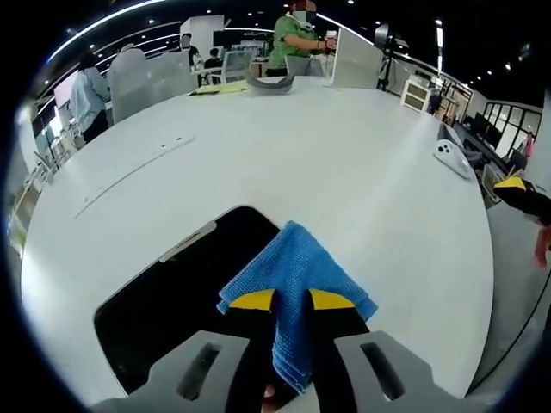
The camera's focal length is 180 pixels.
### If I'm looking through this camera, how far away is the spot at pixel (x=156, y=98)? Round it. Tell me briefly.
The spot at pixel (x=156, y=98) is at a depth of 1.46 metres.

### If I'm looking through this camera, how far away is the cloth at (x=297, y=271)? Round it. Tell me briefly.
The cloth at (x=297, y=271) is at a depth of 0.12 metres.

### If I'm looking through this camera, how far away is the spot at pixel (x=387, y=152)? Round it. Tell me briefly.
The spot at pixel (x=387, y=152) is at a depth of 0.31 metres.

